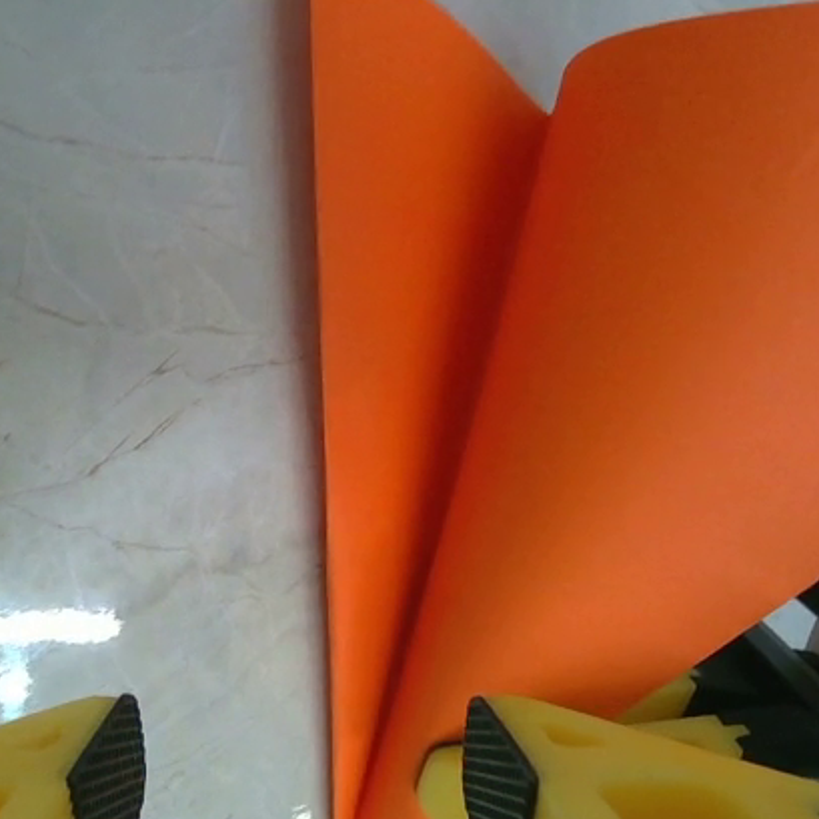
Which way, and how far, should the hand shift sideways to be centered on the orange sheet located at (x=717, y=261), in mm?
right 64
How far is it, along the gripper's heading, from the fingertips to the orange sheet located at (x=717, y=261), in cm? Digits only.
5.1
